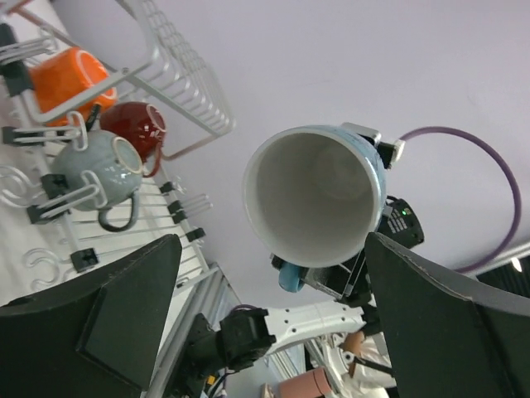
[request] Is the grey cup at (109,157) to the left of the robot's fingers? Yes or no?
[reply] yes
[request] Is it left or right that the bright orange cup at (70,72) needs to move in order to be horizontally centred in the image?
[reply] right
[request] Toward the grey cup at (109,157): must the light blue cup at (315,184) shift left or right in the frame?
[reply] left
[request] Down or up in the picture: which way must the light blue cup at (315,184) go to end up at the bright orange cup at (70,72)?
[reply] up
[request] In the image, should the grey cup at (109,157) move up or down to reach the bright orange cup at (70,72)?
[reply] up
